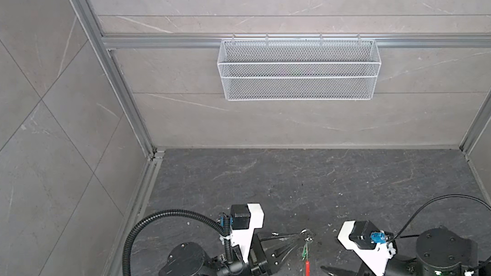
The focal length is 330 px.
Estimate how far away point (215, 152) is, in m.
1.221
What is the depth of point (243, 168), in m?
1.168
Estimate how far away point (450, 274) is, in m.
0.394
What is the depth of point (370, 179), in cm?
114.3
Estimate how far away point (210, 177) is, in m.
1.150
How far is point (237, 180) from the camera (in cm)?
114.0
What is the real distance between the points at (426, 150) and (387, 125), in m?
0.187
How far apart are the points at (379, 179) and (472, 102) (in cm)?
39.9
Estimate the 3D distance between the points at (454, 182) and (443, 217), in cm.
16.5
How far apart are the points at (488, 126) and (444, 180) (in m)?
0.247
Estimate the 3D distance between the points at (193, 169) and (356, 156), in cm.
59.0
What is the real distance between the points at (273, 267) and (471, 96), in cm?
92.4
